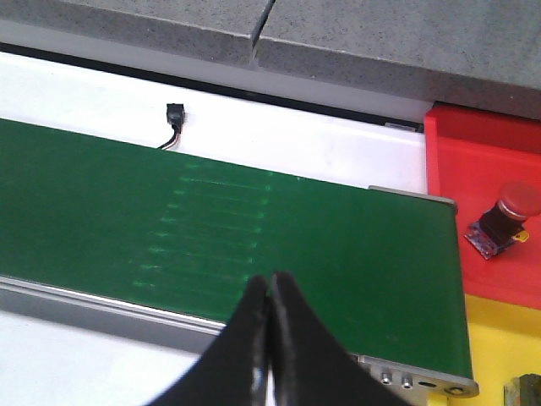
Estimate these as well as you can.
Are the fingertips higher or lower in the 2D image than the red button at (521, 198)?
lower
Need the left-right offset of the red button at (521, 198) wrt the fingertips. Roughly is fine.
right by 8 inches
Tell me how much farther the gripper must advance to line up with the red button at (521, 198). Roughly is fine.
roughly 10 inches
